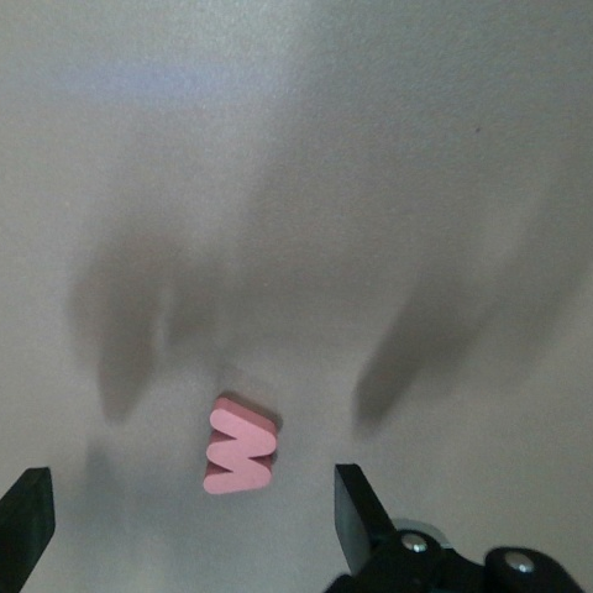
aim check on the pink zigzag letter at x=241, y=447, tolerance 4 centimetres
yes
